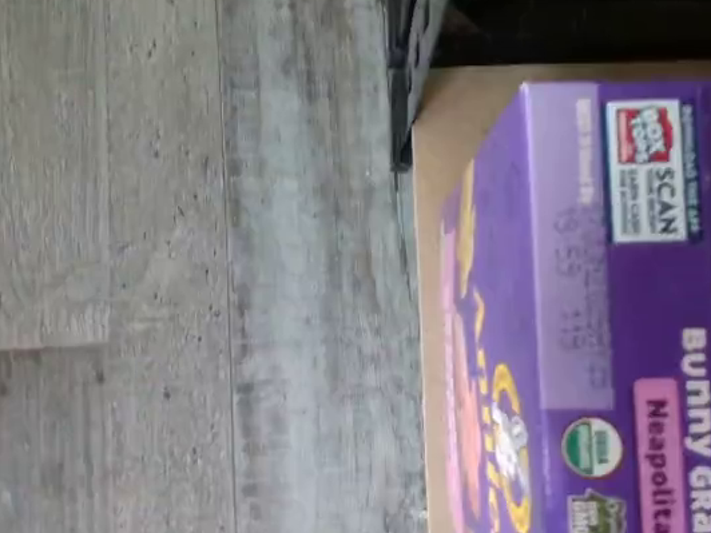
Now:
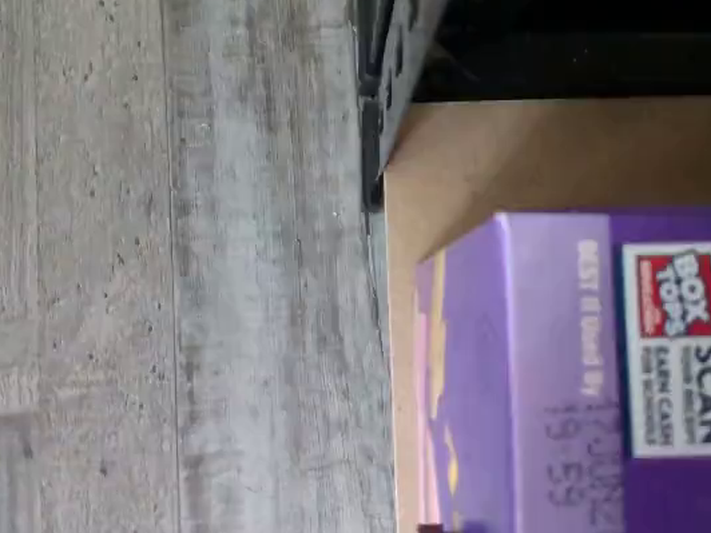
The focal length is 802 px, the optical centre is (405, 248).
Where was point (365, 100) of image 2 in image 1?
[394, 72]
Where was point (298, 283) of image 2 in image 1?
[335, 234]
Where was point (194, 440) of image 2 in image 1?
[246, 369]
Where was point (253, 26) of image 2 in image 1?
[295, 8]
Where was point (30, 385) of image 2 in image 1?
[102, 320]
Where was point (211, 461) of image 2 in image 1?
[261, 388]
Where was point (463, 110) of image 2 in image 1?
[480, 72]
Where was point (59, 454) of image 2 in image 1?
[128, 381]
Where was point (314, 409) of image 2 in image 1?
[350, 344]
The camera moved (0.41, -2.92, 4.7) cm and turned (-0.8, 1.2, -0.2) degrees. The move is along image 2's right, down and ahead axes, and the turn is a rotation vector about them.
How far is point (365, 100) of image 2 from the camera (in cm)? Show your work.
Same point in image 1: (394, 72)
Lens distortion: small
Without the rotation = (394, 72) rotated by (0.8, -1.2, 0.2) degrees = (378, 60)
Shift in y = 60 - 100 = -40 px
Pixels from centre = 60 - 248 = -188 px
Depth = (focal length * move down - pixels from centre * move ahead) / shift = (802 * (-2.92) - (-188) * 4.7) / (-40) = (-2341.84 - (-883.6)) / (-40) = -1458.24 / (-40) = 36.5 cm
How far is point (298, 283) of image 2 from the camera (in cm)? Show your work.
Same point in image 1: (335, 234)
Lens distortion: small
Without the rotation = (335, 234) rotated by (0.8, -1.2, 0.2) degrees = (318, 222)
Shift in y = 222 - 283 = -61 px
Pixels from centre = 222 - 248 = -26 px
Depth = (focal length * move down - pixels from centre * move ahead) / shift = (802 * (-2.92) - (-26) * 4.7) / (-61) = (-2341.84 - (-122.2)) / (-61) = -2219.64 / (-61) = 36.4 cm
